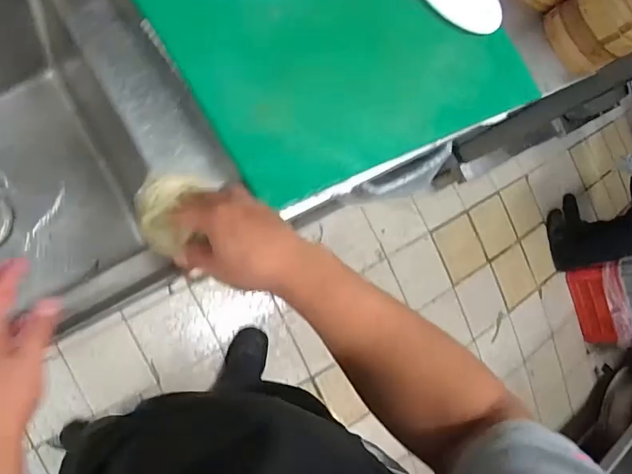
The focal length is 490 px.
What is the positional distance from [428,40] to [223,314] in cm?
94.0

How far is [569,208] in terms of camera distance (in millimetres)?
2007

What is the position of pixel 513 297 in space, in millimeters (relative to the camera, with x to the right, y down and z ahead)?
(772, 192, 1779)

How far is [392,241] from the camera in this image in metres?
1.600

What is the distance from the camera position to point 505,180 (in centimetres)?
188.0

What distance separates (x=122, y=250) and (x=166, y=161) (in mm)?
311

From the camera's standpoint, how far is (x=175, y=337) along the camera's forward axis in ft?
4.207

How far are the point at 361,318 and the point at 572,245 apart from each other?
6.309 ft

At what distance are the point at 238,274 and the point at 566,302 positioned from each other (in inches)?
72.57

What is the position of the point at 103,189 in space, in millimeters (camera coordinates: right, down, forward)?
(-365, -91, 802)

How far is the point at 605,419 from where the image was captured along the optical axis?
1705 millimetres

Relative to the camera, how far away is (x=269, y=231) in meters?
0.421

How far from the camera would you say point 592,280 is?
1.821 meters

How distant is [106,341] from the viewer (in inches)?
48.05

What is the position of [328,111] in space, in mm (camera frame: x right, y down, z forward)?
(22, -161, 620)

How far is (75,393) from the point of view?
1154 millimetres

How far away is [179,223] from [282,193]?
0.134 metres
